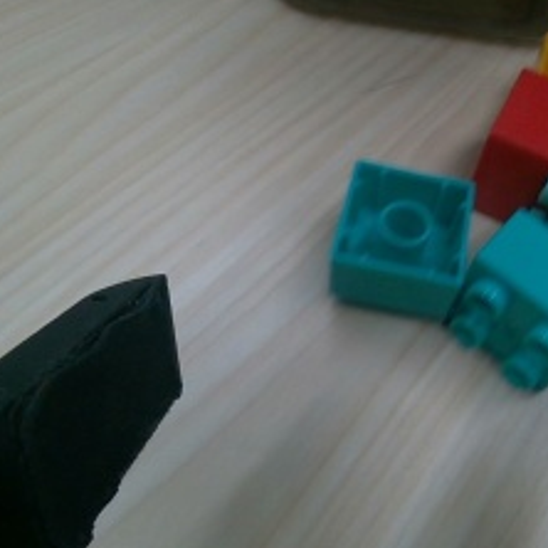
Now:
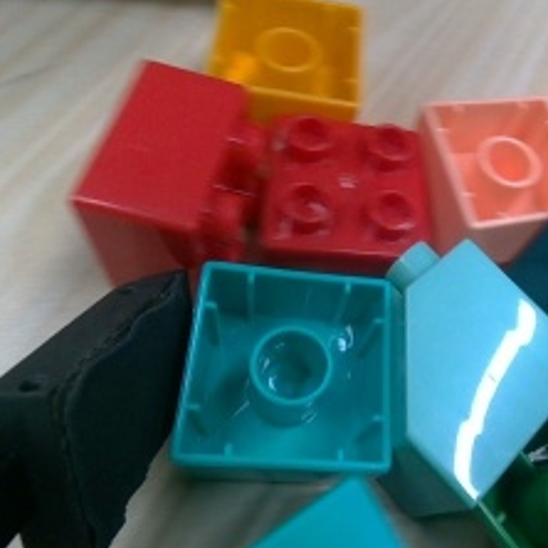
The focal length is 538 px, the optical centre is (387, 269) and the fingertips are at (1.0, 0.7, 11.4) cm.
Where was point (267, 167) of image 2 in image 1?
out of view
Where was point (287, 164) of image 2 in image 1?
out of view
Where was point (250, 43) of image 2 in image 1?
out of view
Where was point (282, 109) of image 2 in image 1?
out of view
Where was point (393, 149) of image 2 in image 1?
out of view
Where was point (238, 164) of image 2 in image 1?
out of view
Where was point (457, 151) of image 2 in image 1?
out of view
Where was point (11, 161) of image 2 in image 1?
[400, 126]
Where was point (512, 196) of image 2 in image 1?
out of view
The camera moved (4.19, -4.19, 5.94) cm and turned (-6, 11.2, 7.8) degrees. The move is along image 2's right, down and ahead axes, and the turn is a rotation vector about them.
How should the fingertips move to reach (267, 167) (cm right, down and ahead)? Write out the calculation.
Same point in image 1: out of view, so can't triangulate
Depth by eye ≈ 10.3 cm
Right of the camera = (x - centre x) * depth / focal length = (267 - 387) * 10.3 / 538 = -2.3 cm
Down from the camera = (y - centre y) * depth / focal length = (167 - 269) * 10.3 / 538 = -2.0 cm
From the fingertips = (right, down, depth) - fingertips = (-2.3, -2.0, 10.3) - (1.0, 0.7, 11.4) = (-3.3, -2.7, -1.1) cm
If I closed now, would that point be between the fingertips? no
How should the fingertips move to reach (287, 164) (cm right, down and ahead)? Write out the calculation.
Same point in image 1: out of view, so can't triangulate
Depth by eye ≈ 10.3 cm
Right of the camera = (x - centre x) * depth / focal length = (287 - 387) * 10.3 / 538 = -1.9 cm
Down from the camera = (y - centre y) * depth / focal length = (164 - 269) * 10.3 / 538 = -2.0 cm
From the fingertips = (right, down, depth) - fingertips = (-1.9, -2.0, 10.3) - (1.0, 0.7, 11.4) = (-2.9, -2.7, -1.1) cm
If I closed now, would that point be between the fingertips? no
